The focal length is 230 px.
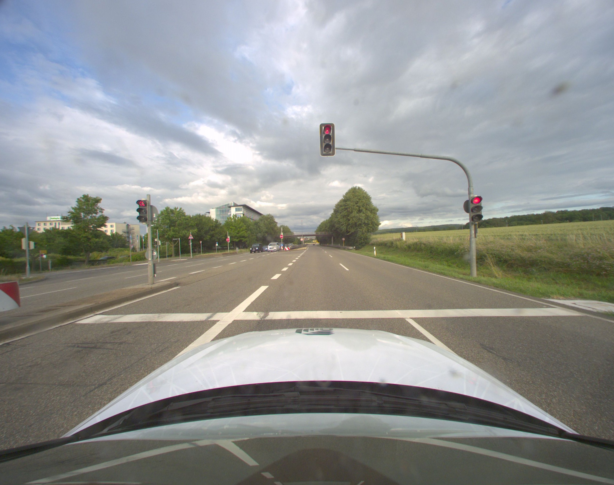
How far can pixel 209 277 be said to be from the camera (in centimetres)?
1077

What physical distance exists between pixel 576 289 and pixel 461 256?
834 cm

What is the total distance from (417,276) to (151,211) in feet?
35.8

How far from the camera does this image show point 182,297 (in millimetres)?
6759

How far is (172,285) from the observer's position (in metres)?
8.44

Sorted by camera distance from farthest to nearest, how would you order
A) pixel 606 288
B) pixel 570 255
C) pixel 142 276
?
pixel 142 276, pixel 570 255, pixel 606 288

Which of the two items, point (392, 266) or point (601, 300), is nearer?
point (601, 300)

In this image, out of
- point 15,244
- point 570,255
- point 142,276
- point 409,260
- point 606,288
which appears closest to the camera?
point 606,288

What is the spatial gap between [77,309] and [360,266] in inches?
484

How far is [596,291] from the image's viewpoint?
739cm

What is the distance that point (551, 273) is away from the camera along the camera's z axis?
934 centimetres

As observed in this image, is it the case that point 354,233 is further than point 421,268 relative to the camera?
Yes

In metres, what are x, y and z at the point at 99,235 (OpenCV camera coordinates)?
(-40.39, -1.05, 43.77)

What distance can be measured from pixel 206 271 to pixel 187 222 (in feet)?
141

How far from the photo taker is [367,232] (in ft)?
153

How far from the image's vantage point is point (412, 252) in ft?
78.4

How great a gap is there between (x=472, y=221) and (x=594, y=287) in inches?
162

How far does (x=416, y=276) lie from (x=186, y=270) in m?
14.2

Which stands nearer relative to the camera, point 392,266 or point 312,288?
point 312,288

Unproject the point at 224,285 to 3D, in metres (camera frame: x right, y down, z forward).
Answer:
(-3.18, 1.63, 8.47)

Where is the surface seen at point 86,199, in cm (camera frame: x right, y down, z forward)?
(-4173, -761, 4256)

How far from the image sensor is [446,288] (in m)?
7.40

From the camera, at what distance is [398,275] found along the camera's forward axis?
1048cm
